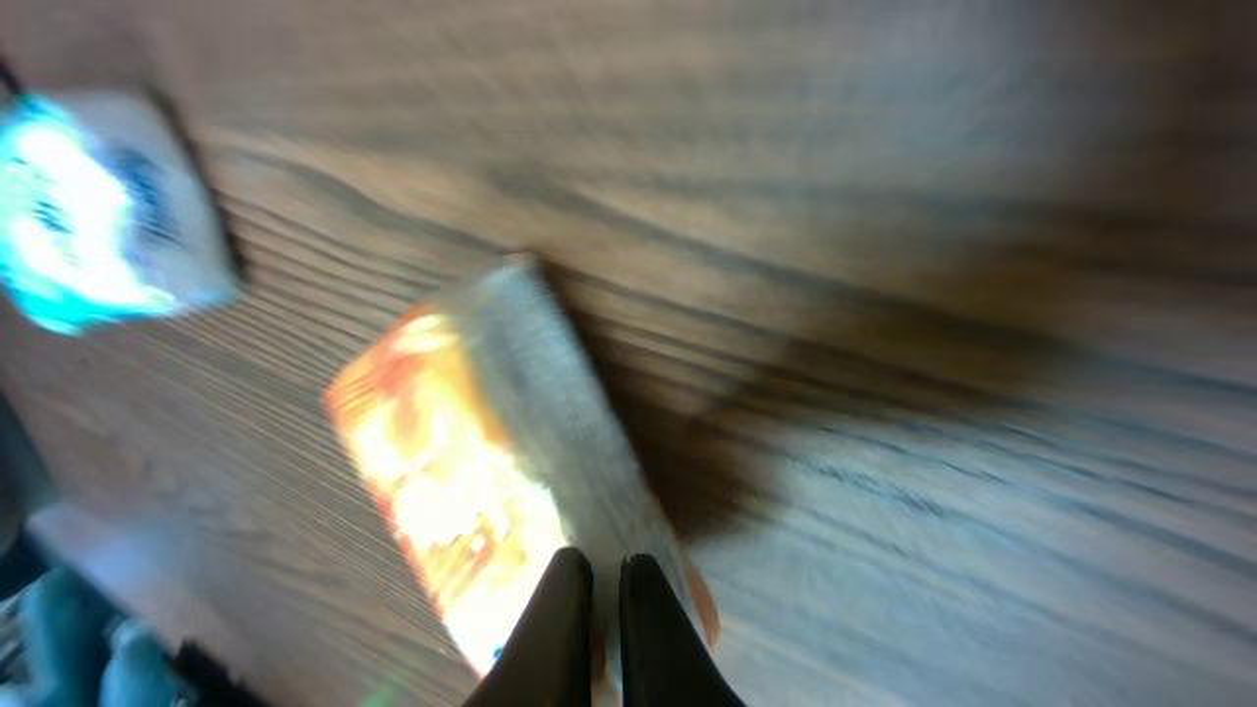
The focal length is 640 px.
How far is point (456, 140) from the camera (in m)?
0.111
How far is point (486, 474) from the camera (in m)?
0.106
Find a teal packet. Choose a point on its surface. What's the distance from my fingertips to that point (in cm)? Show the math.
Where the fingertips would meet: pixel (621, 584), depth ≈ 9.5 cm
Teal packet: pixel (114, 254), depth ≈ 14.6 cm
Forward = object depth - fingertip depth = 14.6 - 9.5 = 5.1 cm
Right of the fingertips ≈ -11.7 cm
Down from the fingertips ≈ -5.7 cm
Total distance = sqrt(forward^2 + right^2 + down^2) = sqrt(5.1^2 + (-11.7)^2 + (-5.7)^2) = 14.0 cm
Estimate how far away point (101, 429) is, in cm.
31.9
